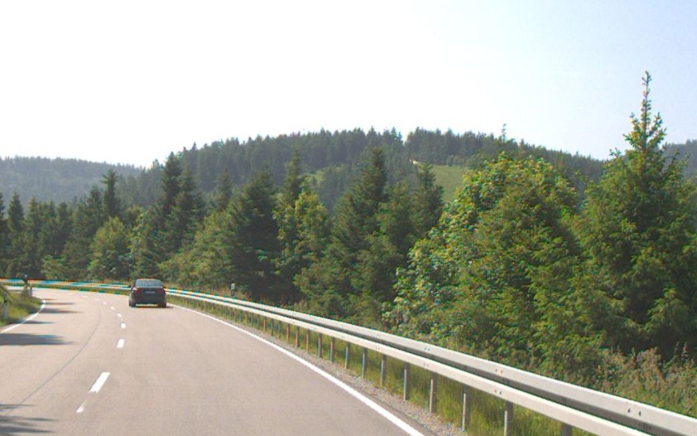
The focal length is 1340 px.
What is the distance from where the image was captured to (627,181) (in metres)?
27.5

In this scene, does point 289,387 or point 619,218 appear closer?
point 289,387

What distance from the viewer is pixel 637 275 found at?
26.1 metres

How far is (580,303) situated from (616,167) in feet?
10.8

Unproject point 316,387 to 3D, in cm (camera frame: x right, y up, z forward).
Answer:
(-47, -235, 1939)

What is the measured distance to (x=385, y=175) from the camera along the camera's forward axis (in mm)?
67966

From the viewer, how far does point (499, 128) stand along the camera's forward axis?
6430cm

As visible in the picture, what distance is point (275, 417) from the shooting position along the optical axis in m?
15.1

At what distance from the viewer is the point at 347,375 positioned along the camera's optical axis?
73.3ft

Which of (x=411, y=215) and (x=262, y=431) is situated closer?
(x=262, y=431)

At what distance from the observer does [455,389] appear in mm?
16357

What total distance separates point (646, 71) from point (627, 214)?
2774 mm

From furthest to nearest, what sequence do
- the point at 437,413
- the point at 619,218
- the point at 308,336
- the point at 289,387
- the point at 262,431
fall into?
1. the point at 308,336
2. the point at 619,218
3. the point at 289,387
4. the point at 437,413
5. the point at 262,431

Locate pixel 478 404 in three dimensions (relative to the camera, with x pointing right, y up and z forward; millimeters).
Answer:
(1412, -1944, 14771)

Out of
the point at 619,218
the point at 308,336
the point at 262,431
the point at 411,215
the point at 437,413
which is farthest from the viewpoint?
the point at 411,215

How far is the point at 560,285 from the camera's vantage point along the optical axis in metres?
28.2

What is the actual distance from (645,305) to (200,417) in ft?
47.9

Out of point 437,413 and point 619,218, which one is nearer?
point 437,413

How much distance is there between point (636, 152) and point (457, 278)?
42.8ft

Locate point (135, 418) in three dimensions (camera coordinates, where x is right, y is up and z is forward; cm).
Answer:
(-239, -213, 1478)

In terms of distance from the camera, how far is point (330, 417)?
15.3m

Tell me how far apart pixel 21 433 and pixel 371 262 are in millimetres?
41901

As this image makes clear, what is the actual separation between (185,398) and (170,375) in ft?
13.2
